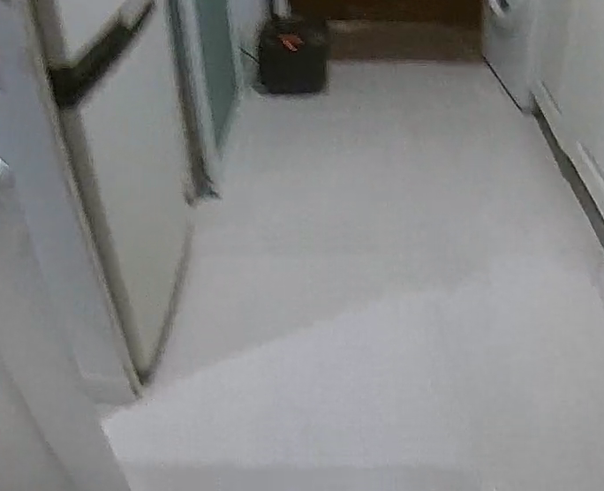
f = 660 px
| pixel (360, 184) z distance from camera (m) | 1.90 |
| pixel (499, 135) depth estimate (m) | 2.11 |
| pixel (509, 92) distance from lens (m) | 2.36 |
